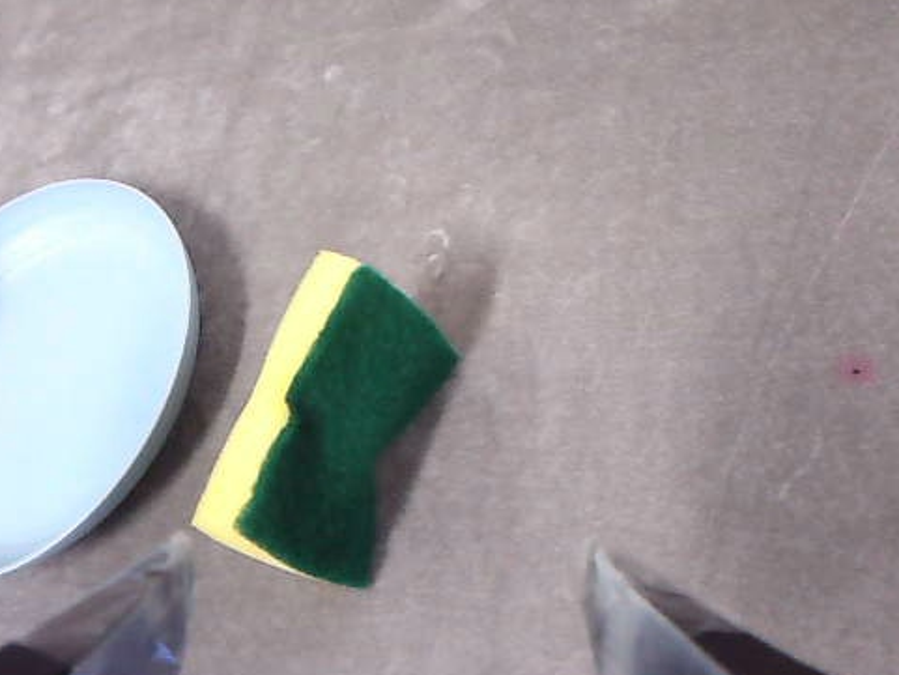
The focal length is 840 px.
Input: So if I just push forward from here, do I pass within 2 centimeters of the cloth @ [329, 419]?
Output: no
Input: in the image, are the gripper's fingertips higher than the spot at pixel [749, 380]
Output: no
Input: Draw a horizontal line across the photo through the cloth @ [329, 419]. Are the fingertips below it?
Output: yes
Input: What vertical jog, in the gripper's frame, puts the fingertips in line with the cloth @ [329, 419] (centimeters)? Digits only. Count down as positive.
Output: 3.6
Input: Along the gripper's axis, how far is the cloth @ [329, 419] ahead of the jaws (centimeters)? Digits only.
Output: 14.8
